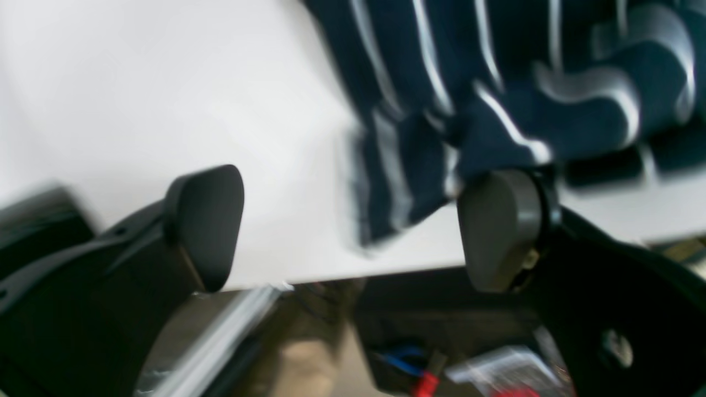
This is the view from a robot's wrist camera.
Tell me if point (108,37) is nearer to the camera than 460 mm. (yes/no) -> yes
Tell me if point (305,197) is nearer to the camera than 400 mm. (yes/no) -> yes
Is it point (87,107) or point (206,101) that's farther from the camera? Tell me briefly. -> Point (87,107), by depth.
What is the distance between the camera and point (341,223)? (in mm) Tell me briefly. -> Approximately 208 mm.
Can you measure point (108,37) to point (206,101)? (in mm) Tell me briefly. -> It's about 84 mm.
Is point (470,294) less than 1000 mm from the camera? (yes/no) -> yes
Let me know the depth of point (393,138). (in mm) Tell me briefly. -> Roughly 173 mm from the viewpoint.
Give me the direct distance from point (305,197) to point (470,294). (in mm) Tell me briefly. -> roughly 452 mm
